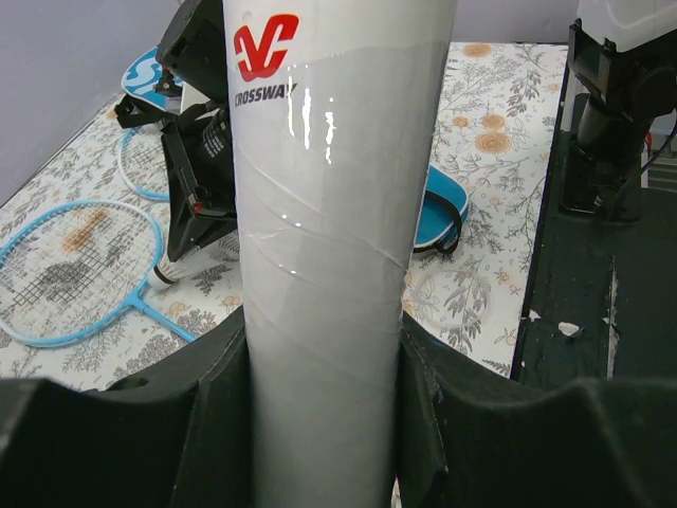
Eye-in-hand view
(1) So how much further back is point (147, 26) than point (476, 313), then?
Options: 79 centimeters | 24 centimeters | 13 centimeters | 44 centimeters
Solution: 44 centimeters
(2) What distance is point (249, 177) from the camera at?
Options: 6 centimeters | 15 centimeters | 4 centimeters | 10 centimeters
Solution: 10 centimeters
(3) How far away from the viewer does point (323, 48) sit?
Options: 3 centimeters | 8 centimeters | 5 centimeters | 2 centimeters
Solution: 8 centimeters
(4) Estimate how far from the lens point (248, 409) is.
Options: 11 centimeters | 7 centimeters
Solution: 11 centimeters
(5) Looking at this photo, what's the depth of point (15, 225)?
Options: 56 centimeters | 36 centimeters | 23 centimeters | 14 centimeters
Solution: 56 centimeters
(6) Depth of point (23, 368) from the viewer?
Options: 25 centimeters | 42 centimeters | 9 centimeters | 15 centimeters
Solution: 42 centimeters
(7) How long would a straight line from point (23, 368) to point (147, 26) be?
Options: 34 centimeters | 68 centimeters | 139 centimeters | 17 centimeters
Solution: 68 centimeters
